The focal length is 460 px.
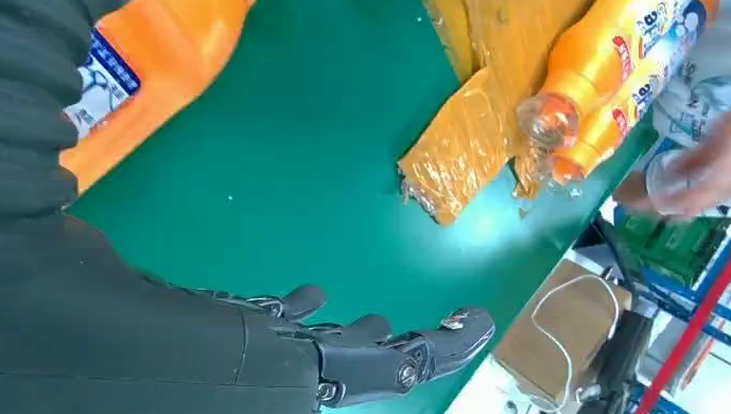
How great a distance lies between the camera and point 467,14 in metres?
0.374

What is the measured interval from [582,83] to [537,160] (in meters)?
0.133

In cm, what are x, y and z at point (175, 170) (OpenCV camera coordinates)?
(-11.4, -2.2, 28.2)

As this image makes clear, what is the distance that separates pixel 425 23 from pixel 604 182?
0.535 m

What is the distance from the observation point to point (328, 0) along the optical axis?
0.296 metres

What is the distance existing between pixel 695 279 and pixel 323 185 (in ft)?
8.858

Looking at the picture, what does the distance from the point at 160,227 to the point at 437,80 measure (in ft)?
0.806

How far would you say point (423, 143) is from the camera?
405mm

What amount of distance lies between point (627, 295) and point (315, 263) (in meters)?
0.584

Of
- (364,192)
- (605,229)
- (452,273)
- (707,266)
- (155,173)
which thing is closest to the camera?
(155,173)

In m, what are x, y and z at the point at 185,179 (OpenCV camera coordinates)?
(-0.111, -0.017, 0.288)

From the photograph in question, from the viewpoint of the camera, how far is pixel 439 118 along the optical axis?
1.320 ft

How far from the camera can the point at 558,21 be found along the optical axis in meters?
0.455

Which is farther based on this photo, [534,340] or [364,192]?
[534,340]

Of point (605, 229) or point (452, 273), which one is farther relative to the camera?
point (605, 229)

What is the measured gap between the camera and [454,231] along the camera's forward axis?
51.6 centimetres

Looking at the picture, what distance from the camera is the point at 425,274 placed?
20.38 inches

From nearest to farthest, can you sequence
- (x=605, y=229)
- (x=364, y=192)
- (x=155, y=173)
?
(x=155, y=173), (x=364, y=192), (x=605, y=229)

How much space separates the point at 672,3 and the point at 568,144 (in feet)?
0.549

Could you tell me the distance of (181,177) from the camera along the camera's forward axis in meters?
0.286

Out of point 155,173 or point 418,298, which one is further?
point 418,298

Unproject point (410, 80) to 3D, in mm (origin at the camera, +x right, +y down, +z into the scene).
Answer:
(36, -102, 370)

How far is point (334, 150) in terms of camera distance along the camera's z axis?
354 mm
